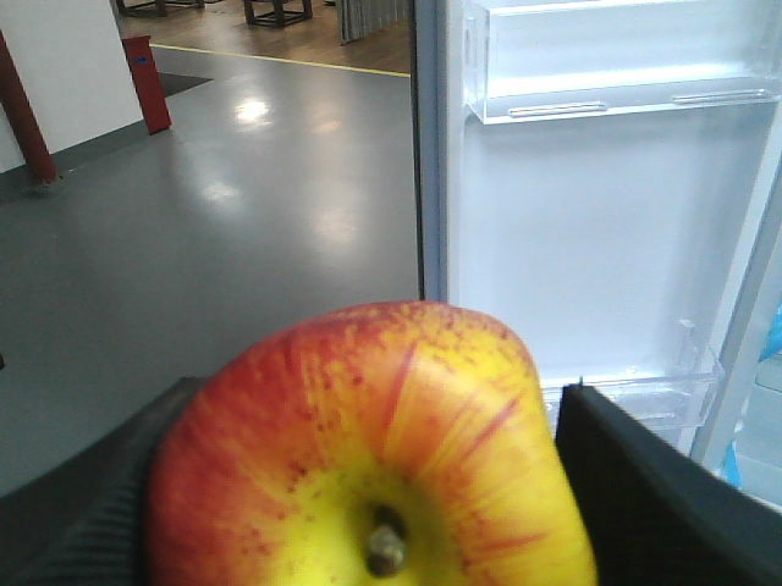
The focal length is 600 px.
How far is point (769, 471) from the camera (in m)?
1.054
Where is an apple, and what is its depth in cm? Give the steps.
Position in the image: (373, 446)
Endpoints: (161, 443), (552, 443)
Span in pixels = 552 - 161 = 391 px
True span ≈ 5.7 cm
Distance from the camera = focal length * true span / span in pixels = 600 * 5.7 / 391 = 8.7 cm
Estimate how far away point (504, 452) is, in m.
0.082
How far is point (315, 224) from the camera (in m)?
2.690
